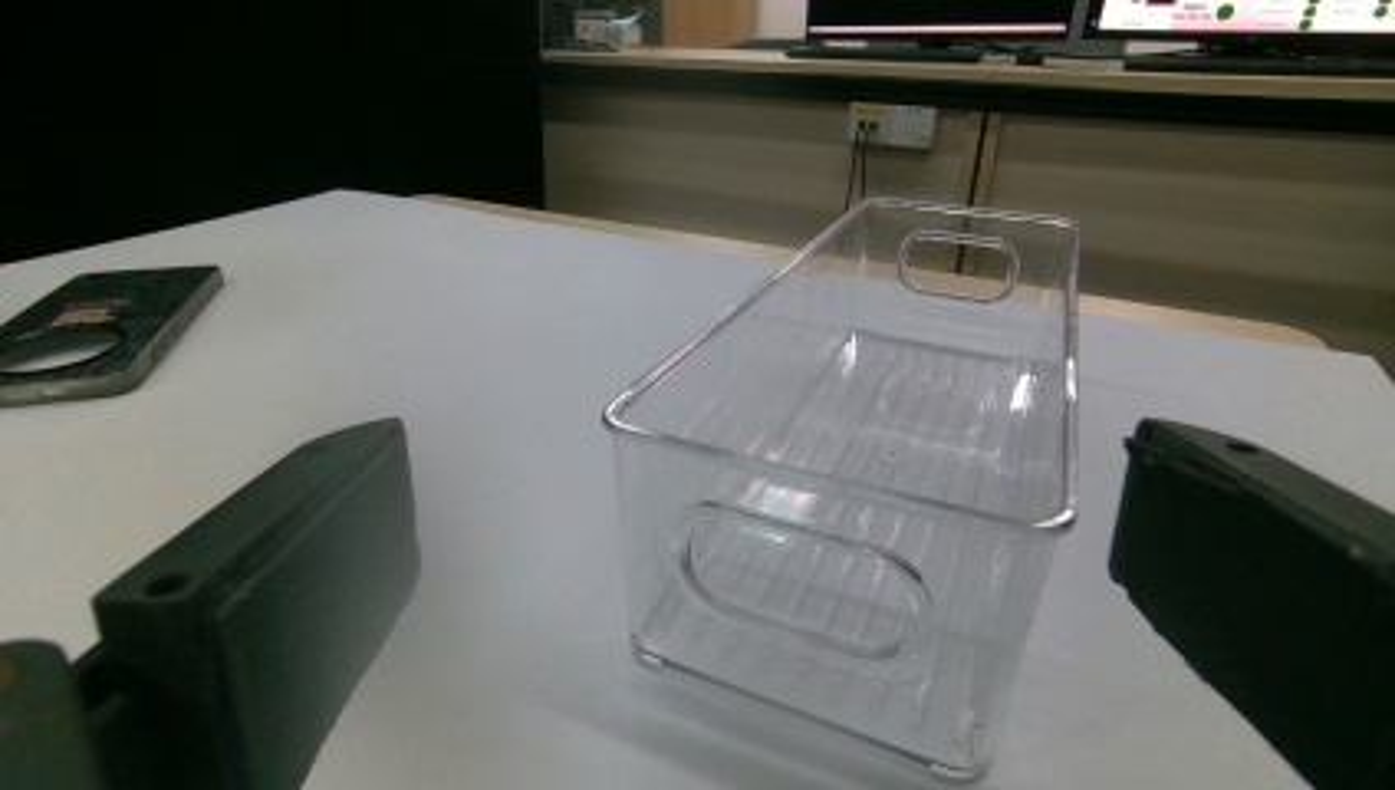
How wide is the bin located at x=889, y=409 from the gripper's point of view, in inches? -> approximately 4 in
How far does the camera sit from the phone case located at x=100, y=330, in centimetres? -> approximately 36 cm
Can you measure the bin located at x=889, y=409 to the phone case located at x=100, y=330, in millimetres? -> approximately 392 mm
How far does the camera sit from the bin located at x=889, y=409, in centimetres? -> approximately 31 cm
